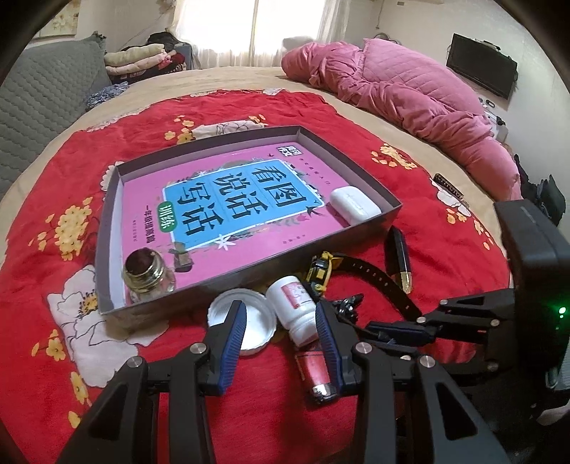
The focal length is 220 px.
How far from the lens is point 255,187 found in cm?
25.0

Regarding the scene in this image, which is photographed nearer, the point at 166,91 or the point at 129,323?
the point at 129,323

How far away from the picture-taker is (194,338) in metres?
0.143

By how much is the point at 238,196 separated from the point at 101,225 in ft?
0.502

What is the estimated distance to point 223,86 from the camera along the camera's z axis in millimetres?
672

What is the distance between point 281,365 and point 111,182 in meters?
0.277

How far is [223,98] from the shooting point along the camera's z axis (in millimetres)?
493

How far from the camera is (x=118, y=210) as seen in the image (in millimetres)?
203

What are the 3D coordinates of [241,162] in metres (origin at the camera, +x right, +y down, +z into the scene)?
(-0.057, -0.123, 0.287)

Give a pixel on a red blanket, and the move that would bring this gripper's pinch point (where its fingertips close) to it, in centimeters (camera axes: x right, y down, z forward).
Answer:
[321,118], offset (9.4, -35.3, 32.5)

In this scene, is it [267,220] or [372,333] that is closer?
[372,333]

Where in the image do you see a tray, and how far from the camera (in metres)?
(107, 221), 0.172 metres

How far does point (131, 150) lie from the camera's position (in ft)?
0.945

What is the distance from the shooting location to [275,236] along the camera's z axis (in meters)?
0.207

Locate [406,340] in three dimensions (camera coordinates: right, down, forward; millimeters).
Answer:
(95, 69, 138)

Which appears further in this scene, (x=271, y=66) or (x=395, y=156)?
(x=271, y=66)

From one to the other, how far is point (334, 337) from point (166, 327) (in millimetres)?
127

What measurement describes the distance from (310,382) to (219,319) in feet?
0.254

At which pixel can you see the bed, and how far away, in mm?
(356,89), 634 mm

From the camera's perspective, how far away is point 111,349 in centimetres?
11.2
